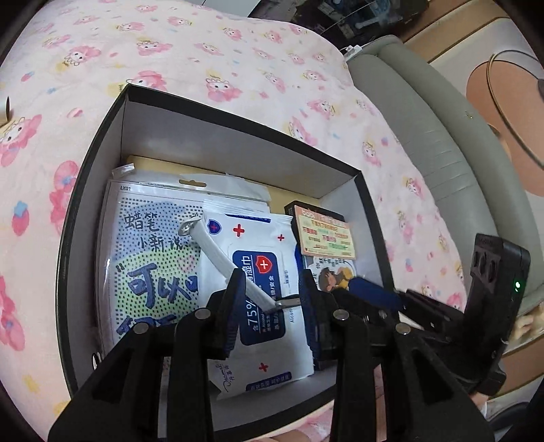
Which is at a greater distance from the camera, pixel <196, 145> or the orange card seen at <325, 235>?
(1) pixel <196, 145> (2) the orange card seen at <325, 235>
2
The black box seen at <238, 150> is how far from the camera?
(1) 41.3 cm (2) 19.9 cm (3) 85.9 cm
2
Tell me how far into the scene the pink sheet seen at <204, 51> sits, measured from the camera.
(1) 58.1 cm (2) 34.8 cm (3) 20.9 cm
2
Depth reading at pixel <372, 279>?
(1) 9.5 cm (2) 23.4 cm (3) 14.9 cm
2
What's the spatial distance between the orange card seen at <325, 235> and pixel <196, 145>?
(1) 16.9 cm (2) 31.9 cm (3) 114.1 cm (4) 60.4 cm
1
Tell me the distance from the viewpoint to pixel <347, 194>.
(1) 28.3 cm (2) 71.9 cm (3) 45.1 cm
1
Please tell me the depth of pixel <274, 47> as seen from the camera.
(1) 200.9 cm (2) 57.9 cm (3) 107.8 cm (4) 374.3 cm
2
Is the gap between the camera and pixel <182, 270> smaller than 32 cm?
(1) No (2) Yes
2
